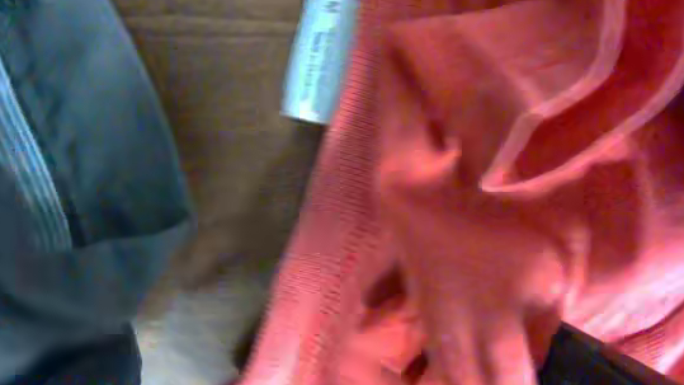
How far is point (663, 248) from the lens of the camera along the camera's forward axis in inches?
3.81

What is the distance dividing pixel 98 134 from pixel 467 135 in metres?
0.074

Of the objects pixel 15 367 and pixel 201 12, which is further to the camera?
pixel 201 12

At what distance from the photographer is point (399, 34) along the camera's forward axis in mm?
90

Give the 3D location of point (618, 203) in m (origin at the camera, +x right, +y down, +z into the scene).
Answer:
(0.066, 0.003, 0.098)

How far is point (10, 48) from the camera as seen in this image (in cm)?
7.0

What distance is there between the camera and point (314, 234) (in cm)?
10.3

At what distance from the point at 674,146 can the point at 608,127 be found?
3.0 cm

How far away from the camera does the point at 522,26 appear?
0.081 metres

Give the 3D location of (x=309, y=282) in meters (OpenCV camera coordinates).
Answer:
(-0.008, 0.023, 0.104)

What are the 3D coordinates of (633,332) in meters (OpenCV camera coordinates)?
(0.078, 0.037, 0.109)

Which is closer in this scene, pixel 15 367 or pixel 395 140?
pixel 15 367

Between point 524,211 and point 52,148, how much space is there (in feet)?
0.323

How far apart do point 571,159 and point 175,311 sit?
105 millimetres

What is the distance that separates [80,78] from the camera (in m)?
0.077

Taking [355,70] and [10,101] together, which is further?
[355,70]

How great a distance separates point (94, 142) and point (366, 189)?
5.8cm

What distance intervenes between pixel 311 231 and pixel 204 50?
5.4 cm

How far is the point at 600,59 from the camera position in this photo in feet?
0.242

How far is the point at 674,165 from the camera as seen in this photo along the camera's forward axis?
0.096 meters

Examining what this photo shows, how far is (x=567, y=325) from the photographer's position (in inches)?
3.38
